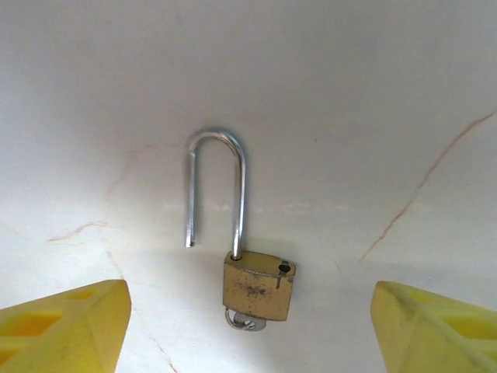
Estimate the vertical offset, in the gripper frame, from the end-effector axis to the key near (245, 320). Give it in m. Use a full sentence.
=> The TCP, moving up or down in gripper coordinates to center on the key near (245, 320), needs to go 0.049 metres down.
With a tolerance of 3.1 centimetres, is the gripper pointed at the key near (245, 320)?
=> no
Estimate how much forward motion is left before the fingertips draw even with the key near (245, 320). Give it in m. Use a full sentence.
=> In the gripper's forward direction, the gap from the tips to the key near (245, 320) measures 0.031 metres.
